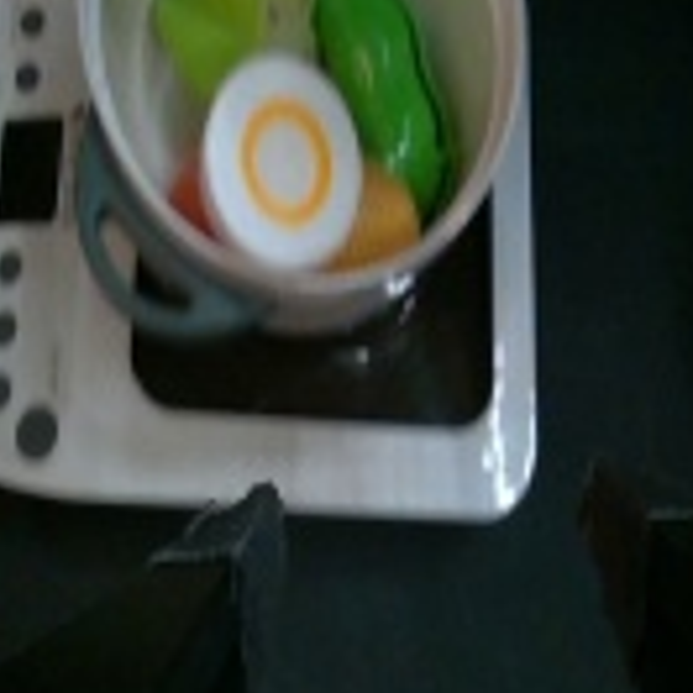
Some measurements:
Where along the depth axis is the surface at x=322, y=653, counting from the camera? 31.1cm.
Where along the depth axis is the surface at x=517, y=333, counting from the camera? 34.0cm.
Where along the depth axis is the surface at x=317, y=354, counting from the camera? 33.6cm.
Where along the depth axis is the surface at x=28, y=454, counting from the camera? 31.9cm.
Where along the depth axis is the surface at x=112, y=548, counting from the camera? 32.5cm.
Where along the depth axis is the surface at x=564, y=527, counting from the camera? 33.1cm.
